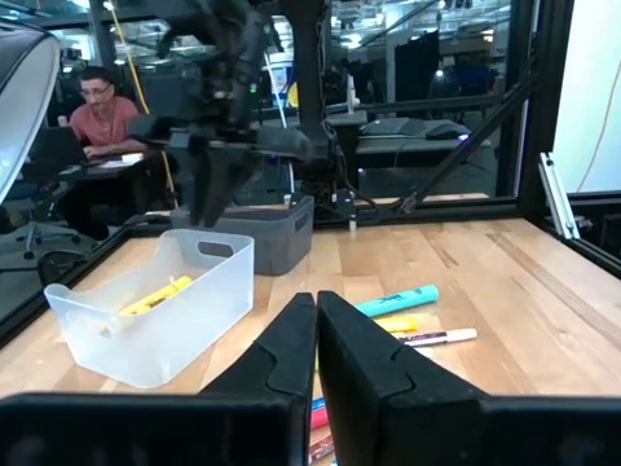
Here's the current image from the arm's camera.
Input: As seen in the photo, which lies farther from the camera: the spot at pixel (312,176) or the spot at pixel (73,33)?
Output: The spot at pixel (73,33)
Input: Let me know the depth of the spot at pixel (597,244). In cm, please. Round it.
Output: 76 cm
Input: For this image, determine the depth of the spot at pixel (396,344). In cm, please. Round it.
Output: 8 cm
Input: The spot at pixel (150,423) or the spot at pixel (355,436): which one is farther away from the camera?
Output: The spot at pixel (355,436)
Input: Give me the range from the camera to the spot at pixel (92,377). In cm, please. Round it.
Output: 39 cm
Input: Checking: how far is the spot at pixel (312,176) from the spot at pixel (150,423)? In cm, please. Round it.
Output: 71 cm
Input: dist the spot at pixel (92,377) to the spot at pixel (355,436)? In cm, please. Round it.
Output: 39 cm
